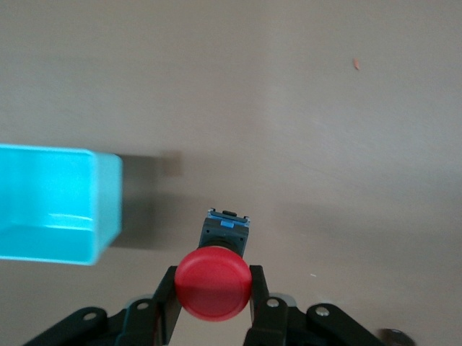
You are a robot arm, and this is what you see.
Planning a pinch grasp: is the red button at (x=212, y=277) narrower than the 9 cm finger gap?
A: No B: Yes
B
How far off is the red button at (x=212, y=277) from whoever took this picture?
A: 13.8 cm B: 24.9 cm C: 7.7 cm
A
